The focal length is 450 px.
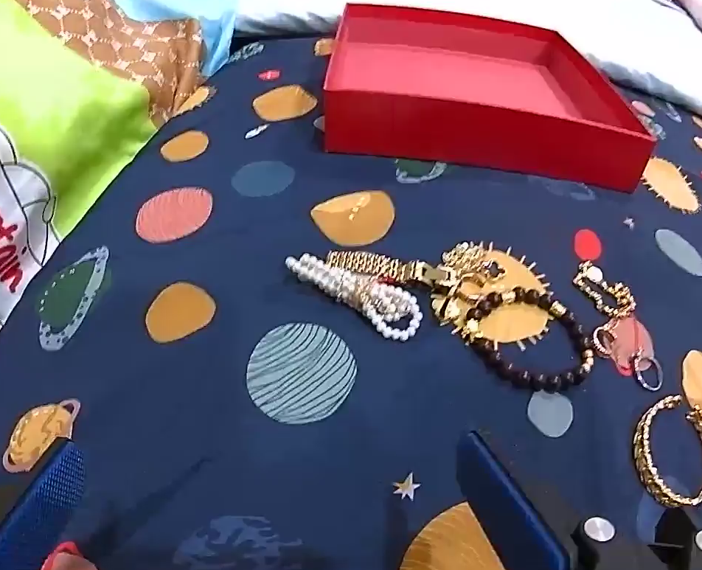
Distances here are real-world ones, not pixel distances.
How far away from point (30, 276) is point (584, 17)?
30.64 inches

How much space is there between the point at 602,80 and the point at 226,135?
33.1cm

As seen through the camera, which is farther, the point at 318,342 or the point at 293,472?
the point at 318,342

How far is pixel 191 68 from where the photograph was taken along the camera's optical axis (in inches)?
14.90

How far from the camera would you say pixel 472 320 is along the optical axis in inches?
8.45

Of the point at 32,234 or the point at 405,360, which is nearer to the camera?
the point at 405,360

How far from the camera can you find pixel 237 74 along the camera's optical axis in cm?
40.2

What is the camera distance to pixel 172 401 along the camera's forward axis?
0.592 ft

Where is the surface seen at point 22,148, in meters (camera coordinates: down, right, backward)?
(-0.085, -0.189, -0.207)

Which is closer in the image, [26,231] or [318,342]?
[318,342]

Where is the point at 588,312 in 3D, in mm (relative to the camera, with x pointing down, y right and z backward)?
(13, 133, -228)

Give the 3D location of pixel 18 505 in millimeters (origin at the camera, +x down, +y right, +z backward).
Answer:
(45, -65, -65)

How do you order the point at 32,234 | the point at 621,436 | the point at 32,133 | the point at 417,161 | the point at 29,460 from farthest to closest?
the point at 417,161 > the point at 32,234 > the point at 32,133 > the point at 621,436 > the point at 29,460

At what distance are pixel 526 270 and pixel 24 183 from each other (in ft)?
0.98

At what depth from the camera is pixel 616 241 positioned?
25.8 centimetres

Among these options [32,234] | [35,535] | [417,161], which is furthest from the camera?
[417,161]

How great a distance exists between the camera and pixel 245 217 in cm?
26.0

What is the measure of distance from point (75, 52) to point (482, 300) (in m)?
0.35

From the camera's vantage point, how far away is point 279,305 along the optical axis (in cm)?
21.9

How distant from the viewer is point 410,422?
0.598 feet

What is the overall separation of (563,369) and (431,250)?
3.79 inches

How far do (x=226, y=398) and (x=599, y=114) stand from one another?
379 millimetres

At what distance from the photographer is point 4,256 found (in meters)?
0.21
